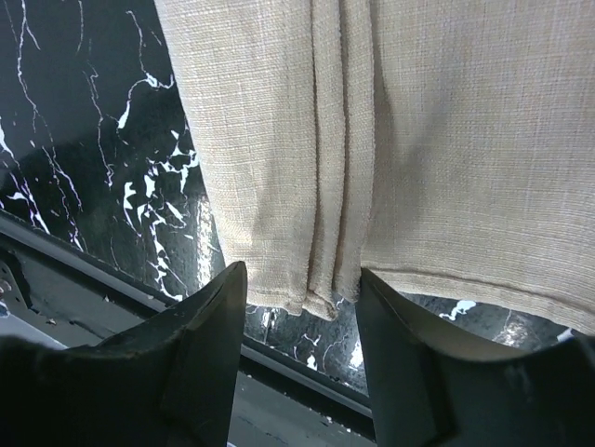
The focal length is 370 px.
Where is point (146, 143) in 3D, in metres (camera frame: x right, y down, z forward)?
(-0.080, -0.043, 0.188)

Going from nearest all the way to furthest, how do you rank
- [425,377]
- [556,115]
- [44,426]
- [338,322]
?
[44,426] → [425,377] → [556,115] → [338,322]

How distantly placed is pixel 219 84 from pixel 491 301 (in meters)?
0.14

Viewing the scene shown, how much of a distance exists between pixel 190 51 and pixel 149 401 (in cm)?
11.6

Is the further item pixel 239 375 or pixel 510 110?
pixel 239 375

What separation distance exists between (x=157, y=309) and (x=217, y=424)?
0.644 feet

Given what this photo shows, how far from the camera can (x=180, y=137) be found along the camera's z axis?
0.18m

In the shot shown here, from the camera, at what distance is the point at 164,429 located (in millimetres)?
69

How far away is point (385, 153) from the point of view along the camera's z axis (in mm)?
135

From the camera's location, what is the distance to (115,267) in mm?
265

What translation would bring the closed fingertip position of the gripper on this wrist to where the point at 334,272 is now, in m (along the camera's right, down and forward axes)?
(0.016, 0.000, 0.005)

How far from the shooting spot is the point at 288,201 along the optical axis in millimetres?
147

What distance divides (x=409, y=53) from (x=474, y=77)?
0.02 m

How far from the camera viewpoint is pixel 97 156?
0.687 feet

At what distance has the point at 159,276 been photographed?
9.73 inches

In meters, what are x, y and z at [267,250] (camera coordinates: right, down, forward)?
(-0.015, 0.010, 0.160)

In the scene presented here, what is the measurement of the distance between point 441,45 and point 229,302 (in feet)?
0.34

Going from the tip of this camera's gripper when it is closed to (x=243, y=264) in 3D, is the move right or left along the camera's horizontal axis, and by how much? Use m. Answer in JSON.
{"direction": "left", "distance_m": 0.022}

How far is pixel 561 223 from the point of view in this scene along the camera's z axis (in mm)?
122

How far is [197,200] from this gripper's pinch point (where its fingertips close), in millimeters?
78

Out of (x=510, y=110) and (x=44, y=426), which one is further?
(x=510, y=110)

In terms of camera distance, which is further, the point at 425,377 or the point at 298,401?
the point at 298,401

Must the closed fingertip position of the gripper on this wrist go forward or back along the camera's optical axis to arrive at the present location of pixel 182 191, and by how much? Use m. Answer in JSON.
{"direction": "forward", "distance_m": 0.046}

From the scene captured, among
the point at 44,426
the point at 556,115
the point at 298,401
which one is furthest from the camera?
the point at 298,401

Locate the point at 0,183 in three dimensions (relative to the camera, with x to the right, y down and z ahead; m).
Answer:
(-0.227, -0.033, 0.271)

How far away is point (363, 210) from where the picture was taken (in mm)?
140

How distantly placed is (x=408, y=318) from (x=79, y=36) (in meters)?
0.19
